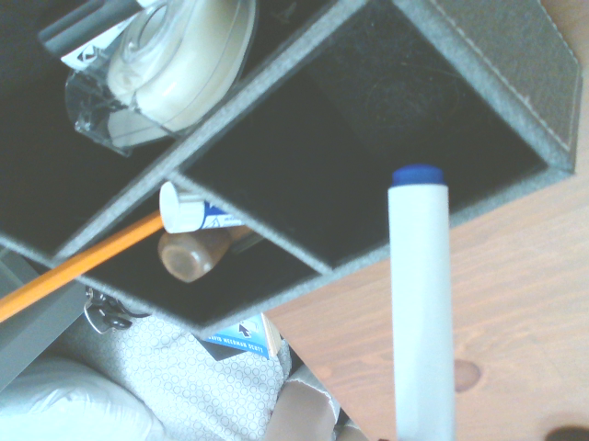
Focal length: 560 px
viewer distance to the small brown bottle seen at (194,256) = 240 mm.
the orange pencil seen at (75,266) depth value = 229 mm.
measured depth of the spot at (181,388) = 977 mm.
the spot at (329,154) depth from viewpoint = 236 mm.
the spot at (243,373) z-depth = 947 mm.
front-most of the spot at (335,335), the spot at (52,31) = The spot at (52,31).
